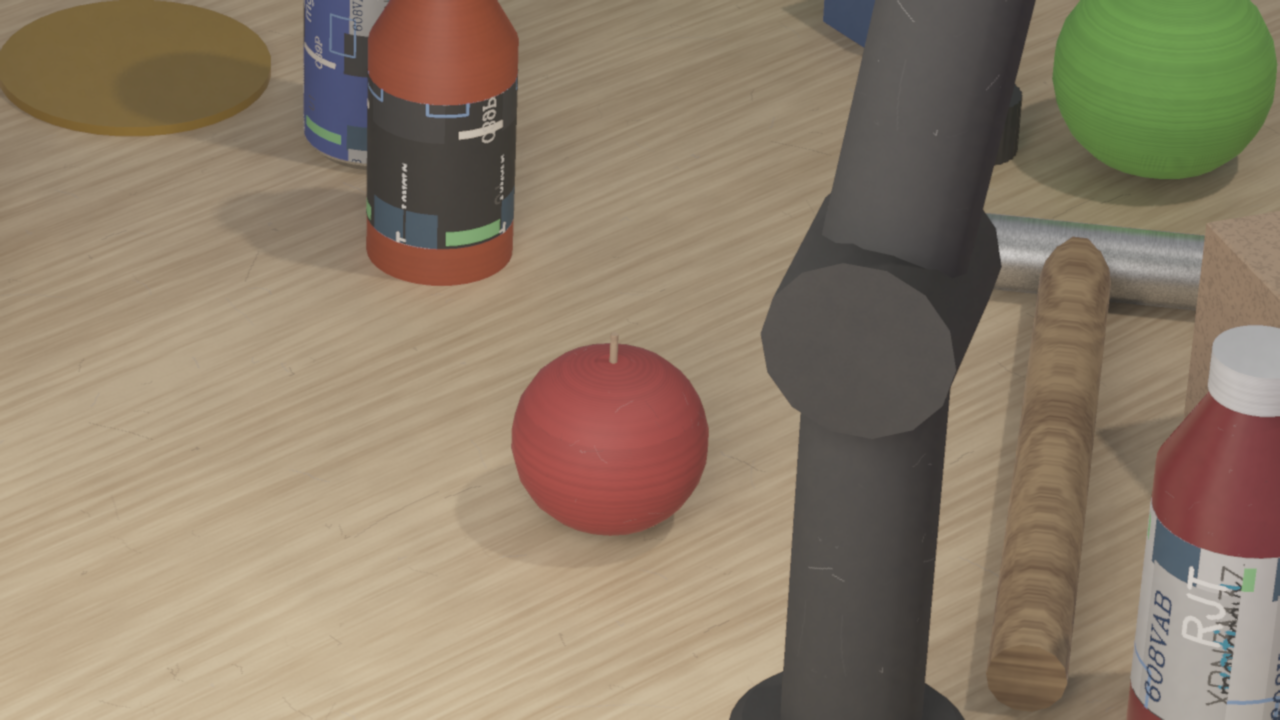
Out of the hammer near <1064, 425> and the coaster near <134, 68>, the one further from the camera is the coaster.
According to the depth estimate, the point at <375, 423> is 1.57 m from the camera.
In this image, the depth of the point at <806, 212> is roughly 1.70 m.
